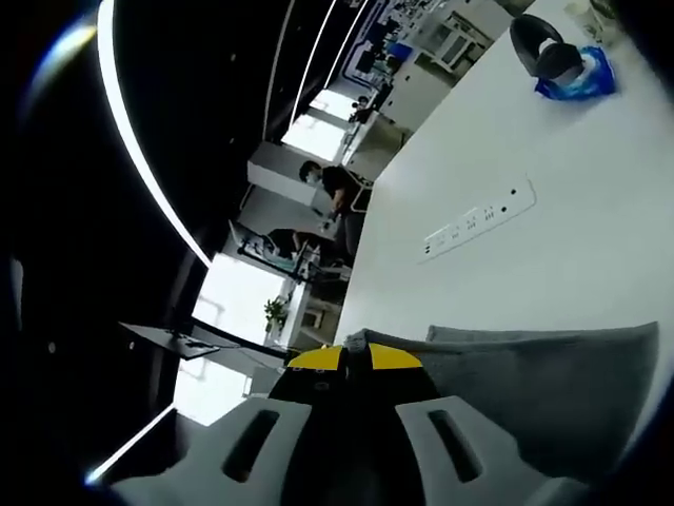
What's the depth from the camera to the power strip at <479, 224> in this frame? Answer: 1 ft
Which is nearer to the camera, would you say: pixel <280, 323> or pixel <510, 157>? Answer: pixel <510, 157>
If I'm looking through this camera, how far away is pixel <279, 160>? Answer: 13 ft
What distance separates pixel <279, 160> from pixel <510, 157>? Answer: 14 ft
